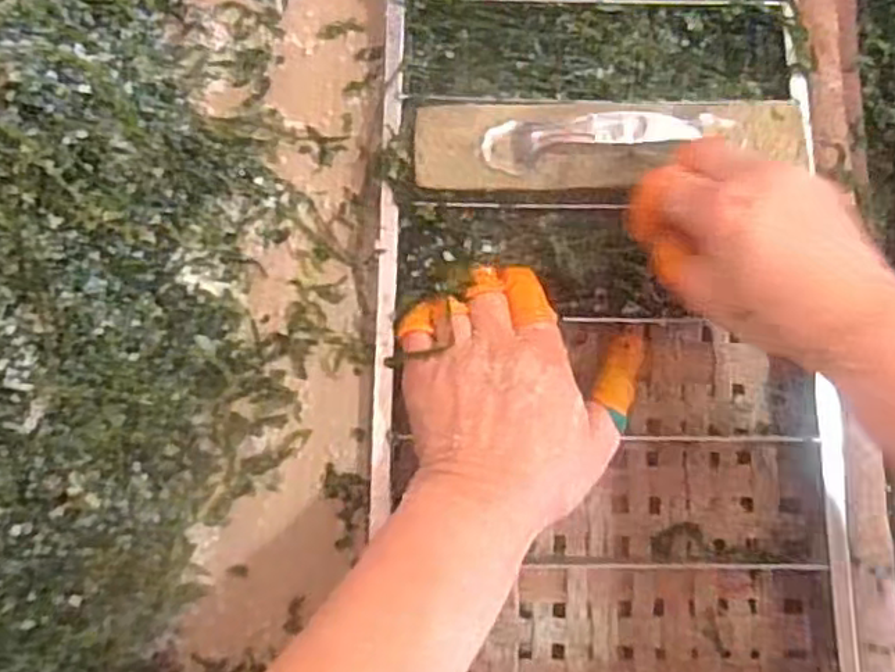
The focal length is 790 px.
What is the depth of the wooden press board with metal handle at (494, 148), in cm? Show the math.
Edge pixels: (411, 148), (807, 146)
Actual size ≈ 22.2 cm
Size in the image = √((807 - 411)² + (148 - 146)²) = 396 px
Distance = focal length × actual size / size in the image = 790 × 22.2 / 396 = 44.3 cm
